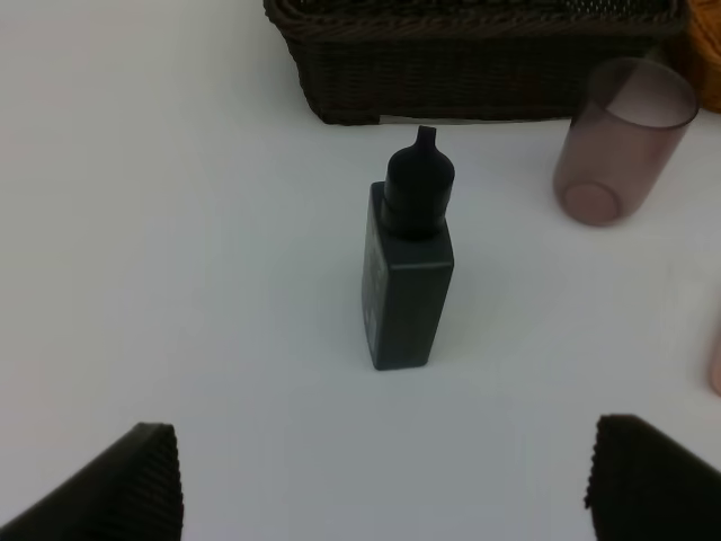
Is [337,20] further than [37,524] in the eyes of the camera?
Yes

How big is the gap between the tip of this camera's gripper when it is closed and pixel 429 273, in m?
0.21

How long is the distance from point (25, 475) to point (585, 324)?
33.9cm

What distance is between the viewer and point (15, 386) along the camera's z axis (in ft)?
1.29

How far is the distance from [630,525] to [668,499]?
0.048 ft

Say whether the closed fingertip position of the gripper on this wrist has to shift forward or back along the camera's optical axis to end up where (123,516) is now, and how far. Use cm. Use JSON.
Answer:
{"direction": "back", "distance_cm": 2.6}

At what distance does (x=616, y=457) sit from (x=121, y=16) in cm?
62.7

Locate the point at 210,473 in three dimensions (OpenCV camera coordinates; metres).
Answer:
(-0.084, 0.108, 0.369)

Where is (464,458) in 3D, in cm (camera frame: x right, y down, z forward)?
(5.5, 10.3, 38.2)

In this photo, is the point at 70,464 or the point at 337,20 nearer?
the point at 70,464

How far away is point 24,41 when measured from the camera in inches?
23.17

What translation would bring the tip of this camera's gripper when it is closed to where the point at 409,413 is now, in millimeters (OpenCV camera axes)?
(22, 51, 274)

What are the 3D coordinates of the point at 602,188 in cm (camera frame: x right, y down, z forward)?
(15.9, -5.7, 46.5)

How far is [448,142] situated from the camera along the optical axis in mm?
542

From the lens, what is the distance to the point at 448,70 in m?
0.50

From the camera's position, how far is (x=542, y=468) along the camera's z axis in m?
0.38

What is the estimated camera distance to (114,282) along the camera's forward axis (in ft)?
1.45

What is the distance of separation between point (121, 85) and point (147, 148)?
80 mm

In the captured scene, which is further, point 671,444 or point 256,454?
point 256,454

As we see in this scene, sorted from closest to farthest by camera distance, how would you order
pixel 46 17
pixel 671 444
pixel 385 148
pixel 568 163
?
1. pixel 671 444
2. pixel 568 163
3. pixel 385 148
4. pixel 46 17

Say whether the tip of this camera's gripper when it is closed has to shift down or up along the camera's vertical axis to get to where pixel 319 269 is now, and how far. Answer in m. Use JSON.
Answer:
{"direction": "up", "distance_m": 0.032}

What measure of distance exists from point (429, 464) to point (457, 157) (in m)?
0.25

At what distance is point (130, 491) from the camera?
0.10 m

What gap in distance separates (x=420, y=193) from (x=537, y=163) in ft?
0.82

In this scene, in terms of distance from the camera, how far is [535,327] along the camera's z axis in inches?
17.30

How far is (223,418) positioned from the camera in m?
0.39

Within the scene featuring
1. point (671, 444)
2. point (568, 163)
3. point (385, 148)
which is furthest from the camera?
point (385, 148)
